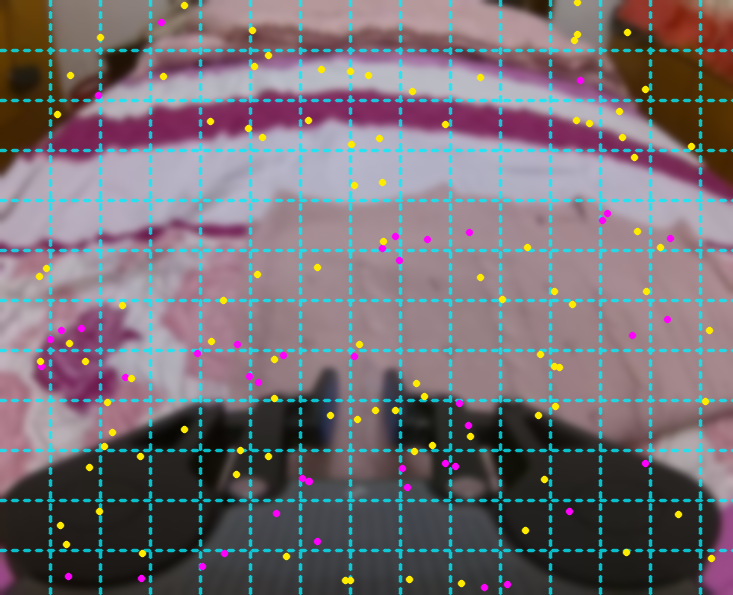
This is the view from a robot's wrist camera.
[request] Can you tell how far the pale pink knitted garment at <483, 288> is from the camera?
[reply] approximately 0.243 m
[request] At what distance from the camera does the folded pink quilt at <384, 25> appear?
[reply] approximately 0.812 m
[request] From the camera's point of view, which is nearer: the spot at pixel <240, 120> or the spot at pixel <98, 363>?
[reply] the spot at pixel <98, 363>
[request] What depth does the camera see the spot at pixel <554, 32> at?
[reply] approximately 1.078 m
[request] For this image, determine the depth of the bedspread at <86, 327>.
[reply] approximately 0.205 m
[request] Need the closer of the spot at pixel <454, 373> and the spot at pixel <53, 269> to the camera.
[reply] the spot at pixel <454, 373>
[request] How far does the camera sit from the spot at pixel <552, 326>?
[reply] approximately 0.213 m
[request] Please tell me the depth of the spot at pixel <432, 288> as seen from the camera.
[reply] approximately 0.242 m
